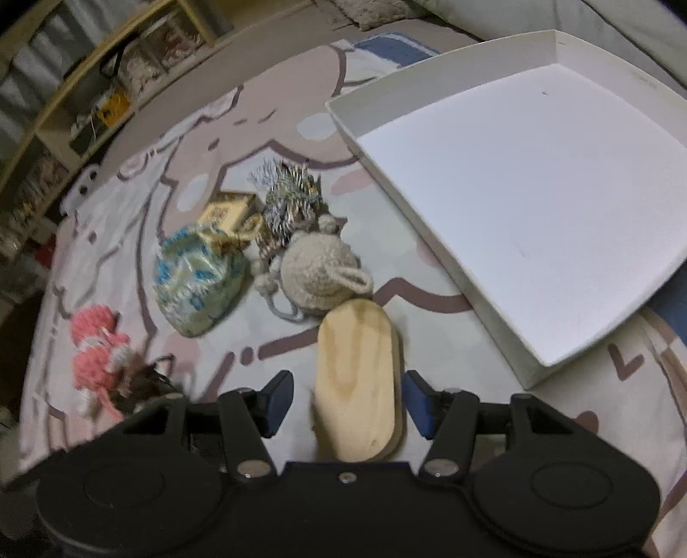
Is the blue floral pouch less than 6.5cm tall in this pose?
Yes
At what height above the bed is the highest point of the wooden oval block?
2.6cm
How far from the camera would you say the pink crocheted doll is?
22.7cm
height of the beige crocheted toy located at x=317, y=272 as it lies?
5.0cm
